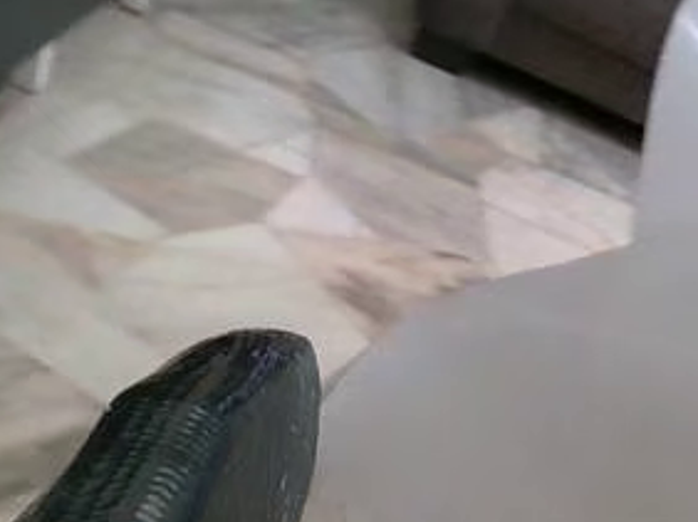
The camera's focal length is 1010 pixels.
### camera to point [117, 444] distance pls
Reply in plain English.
The z-distance from the camera to point [117, 444] is 7.4 centimetres.

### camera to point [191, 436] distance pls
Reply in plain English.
The z-distance from the camera to point [191, 436] is 7.3 centimetres.

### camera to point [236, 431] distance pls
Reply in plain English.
The z-distance from the camera to point [236, 431] is 7.5 centimetres.

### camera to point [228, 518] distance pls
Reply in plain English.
The z-distance from the camera to point [228, 518] is 7.3 centimetres.

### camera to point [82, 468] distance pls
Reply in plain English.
The z-distance from the camera to point [82, 468] is 7.2 centimetres.

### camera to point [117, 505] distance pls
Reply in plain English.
The z-distance from the camera to point [117, 505] is 6.7 centimetres.

